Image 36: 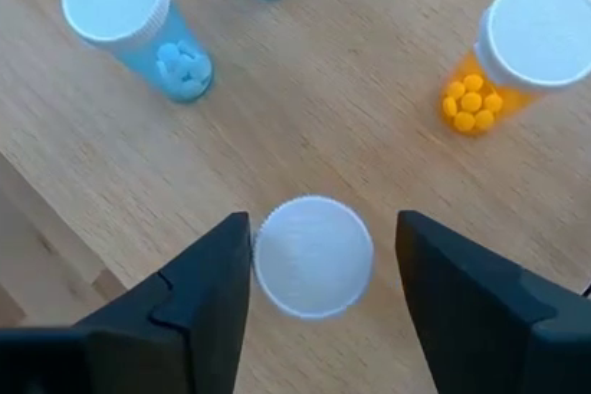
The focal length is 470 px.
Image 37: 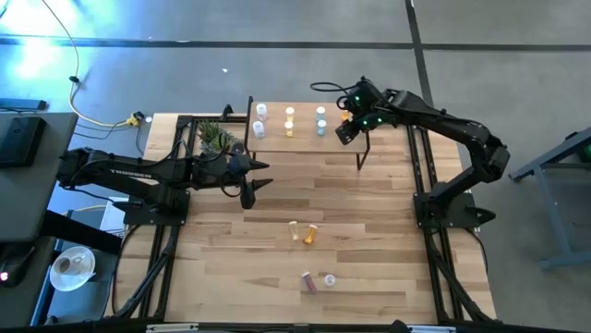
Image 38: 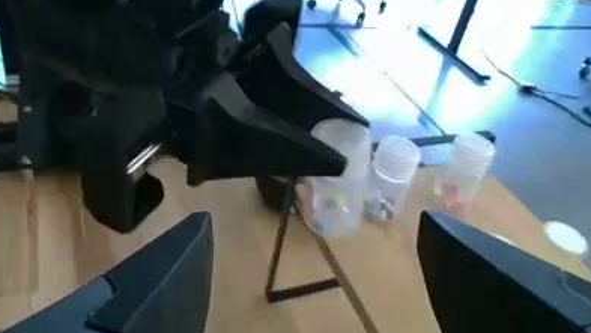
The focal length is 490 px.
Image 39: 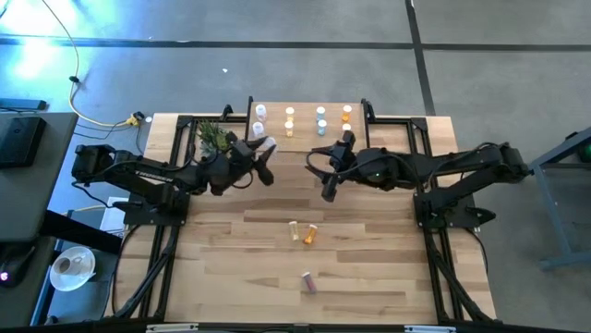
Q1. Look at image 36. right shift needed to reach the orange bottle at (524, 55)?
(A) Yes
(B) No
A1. (A) Yes

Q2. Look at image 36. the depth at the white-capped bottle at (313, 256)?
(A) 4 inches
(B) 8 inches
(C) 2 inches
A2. (A) 4 inches

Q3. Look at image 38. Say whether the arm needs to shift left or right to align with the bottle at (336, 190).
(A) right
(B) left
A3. (A) right

